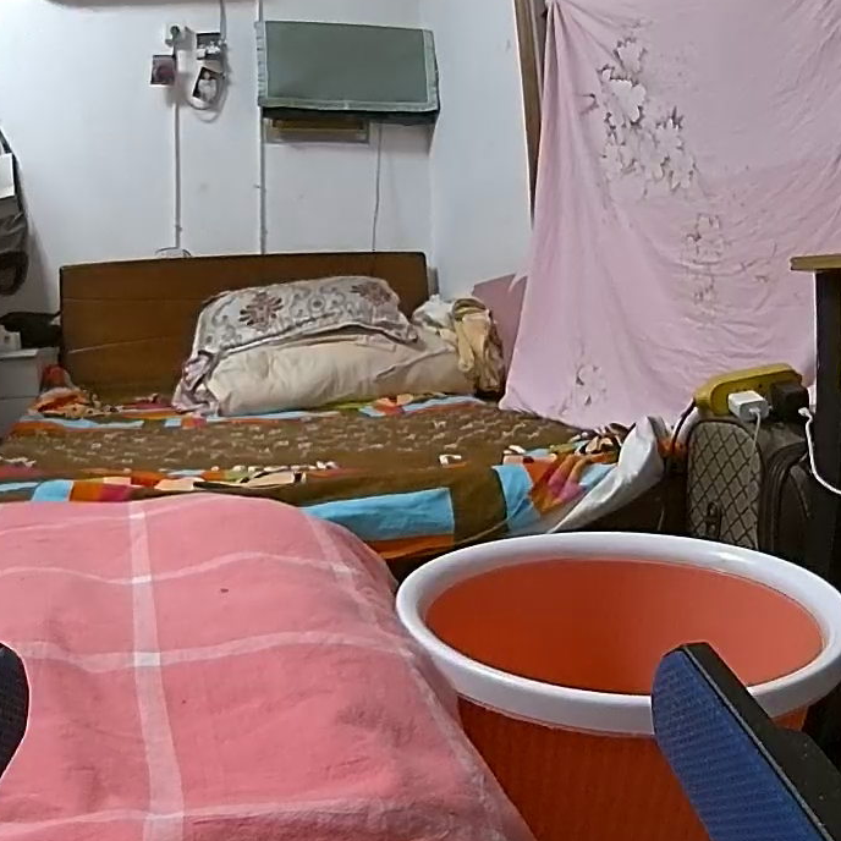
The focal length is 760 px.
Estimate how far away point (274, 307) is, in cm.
249.3
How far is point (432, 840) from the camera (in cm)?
18.3
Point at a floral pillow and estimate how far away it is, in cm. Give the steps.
Pixel: (307, 309)
Edges: (187, 361), (395, 294)
Size in pixels = sqrt((395 - 187)^2 + (361 - 294)^2) = 219 px
True size: about 73.7 cm
Distance from the camera = focal length * true size / size in pixels = 760 * 73.7 / 219 = 255.8 cm
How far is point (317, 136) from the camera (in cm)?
289.9
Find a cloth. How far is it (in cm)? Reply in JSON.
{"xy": [754, 77], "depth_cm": 117.8}
